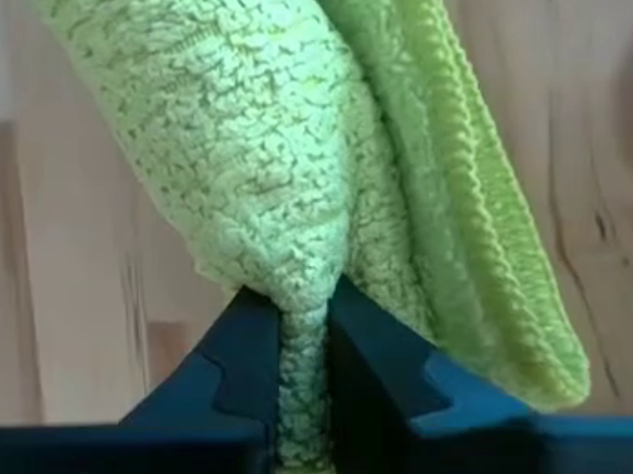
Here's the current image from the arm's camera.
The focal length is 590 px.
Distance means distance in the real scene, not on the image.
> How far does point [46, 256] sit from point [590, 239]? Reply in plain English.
Around 0.127 m.
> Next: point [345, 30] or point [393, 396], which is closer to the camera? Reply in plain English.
I'd say point [393, 396].
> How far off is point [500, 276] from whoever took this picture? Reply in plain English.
About 0.100 m.
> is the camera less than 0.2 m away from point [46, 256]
yes
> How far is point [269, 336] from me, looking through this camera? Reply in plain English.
Approximately 0.080 m.
